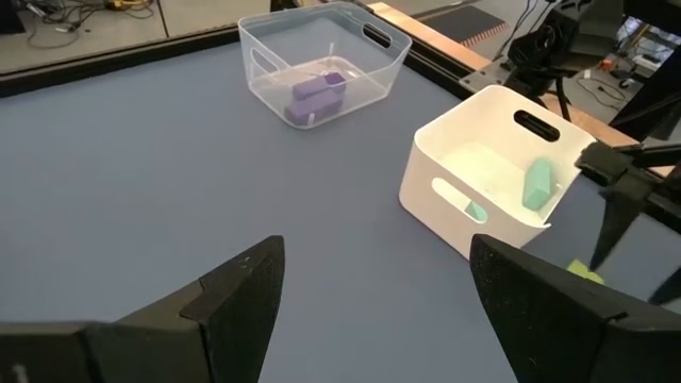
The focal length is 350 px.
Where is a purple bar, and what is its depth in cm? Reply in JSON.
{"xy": [322, 104], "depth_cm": 40.2}
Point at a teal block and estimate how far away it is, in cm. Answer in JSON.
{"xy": [540, 182], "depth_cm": 37.2}
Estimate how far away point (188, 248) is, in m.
0.286
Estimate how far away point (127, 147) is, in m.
0.346
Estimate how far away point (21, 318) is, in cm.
22.9
